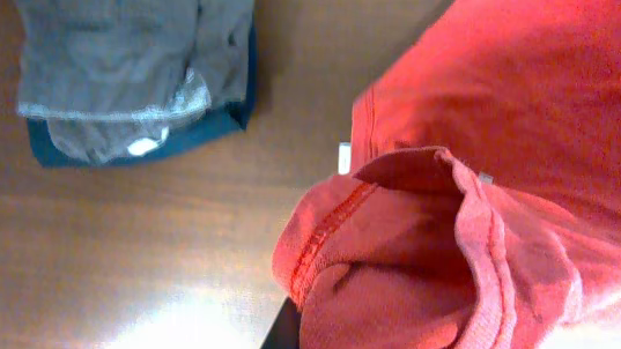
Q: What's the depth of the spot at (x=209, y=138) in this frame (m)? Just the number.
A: 0.409
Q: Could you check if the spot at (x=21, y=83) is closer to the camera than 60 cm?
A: Yep.
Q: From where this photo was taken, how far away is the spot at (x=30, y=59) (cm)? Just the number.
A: 38.9
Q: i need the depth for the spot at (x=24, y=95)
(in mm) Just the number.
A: 384
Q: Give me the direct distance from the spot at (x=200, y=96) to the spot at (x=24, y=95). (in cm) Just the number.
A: 18.7
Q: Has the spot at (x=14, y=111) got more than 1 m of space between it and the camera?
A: Nope.
